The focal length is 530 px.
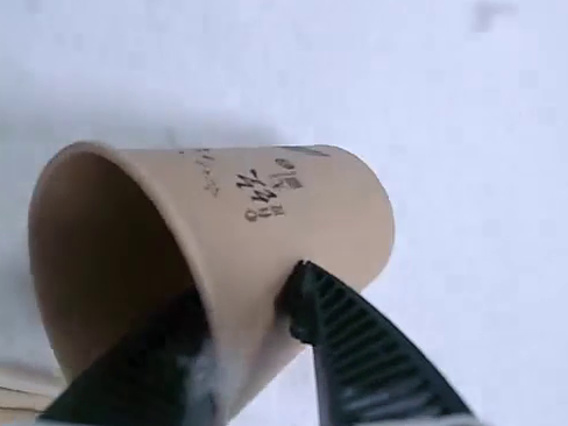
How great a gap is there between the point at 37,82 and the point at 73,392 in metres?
0.13

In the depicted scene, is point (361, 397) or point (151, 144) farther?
point (151, 144)

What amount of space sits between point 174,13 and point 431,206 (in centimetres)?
12.3

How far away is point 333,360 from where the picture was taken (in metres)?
0.09

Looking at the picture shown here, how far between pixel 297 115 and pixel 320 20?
0.128 feet

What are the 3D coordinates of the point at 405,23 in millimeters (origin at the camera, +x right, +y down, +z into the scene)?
(49, -76, 212)

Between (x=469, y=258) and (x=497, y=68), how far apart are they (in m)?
0.08

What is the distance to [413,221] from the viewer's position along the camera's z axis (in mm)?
210

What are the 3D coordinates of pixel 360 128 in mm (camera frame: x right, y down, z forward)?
(30, -33, 206)

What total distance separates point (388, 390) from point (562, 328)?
166 millimetres

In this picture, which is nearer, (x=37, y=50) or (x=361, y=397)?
(x=361, y=397)

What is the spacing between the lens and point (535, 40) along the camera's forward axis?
224mm

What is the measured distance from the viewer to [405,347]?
3.84 inches

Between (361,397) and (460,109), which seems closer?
(361,397)

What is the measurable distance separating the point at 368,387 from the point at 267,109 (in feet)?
0.43

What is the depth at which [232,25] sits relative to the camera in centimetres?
19.4

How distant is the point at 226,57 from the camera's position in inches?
7.64

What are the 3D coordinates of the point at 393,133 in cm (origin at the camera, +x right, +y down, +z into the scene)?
(4.4, -3.2, 21.0)

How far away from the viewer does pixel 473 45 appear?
21.8cm

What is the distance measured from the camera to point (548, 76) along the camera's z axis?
225mm

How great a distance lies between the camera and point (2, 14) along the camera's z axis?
6.88 inches
